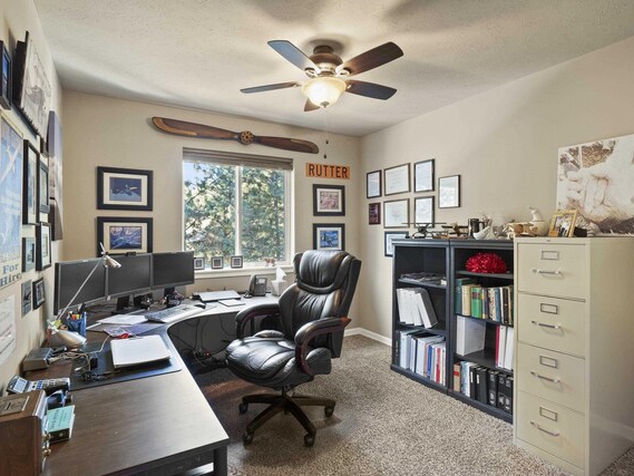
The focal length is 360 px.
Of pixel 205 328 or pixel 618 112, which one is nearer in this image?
pixel 618 112

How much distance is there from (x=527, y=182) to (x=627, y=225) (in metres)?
0.71

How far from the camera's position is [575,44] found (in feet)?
7.36

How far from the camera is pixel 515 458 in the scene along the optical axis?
2.05m

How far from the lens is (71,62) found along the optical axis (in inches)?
95.5

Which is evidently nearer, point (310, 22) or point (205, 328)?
point (310, 22)

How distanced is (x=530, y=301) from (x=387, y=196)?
211cm

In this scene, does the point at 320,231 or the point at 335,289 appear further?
the point at 320,231

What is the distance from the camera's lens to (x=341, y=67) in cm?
209

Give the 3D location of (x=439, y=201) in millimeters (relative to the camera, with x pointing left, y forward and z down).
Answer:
(-1175, 3449, -354)

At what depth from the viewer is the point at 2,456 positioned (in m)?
0.79

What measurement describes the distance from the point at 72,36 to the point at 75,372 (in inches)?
76.5

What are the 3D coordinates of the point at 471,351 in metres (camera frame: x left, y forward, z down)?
(-1.20, 2.80, 0.88)

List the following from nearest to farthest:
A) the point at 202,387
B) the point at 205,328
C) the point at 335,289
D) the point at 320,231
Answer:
the point at 335,289, the point at 202,387, the point at 205,328, the point at 320,231

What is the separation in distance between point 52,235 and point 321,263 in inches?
67.7

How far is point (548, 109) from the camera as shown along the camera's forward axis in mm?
2605

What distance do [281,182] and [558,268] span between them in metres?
2.77

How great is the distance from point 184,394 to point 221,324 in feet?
8.06

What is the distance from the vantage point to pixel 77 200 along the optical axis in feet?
9.55

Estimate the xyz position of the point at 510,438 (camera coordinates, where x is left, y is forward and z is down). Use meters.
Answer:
(-1.20, 2.24, 1.24)

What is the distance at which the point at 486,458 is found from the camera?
6.66 feet

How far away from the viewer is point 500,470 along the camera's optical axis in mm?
1931

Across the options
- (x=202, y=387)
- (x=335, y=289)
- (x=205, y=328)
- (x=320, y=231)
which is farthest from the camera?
(x=320, y=231)
